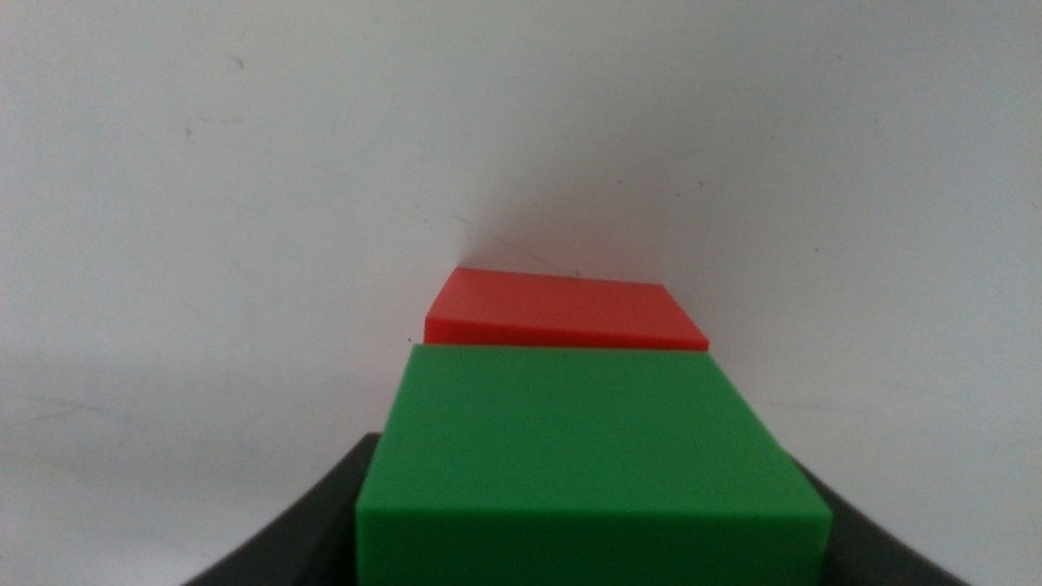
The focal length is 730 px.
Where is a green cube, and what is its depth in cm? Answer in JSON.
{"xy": [586, 463], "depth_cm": 8.8}
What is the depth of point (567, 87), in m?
0.164
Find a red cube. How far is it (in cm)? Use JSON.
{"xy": [564, 311], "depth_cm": 14.1}
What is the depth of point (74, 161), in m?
0.168
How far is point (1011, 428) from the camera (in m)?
0.176
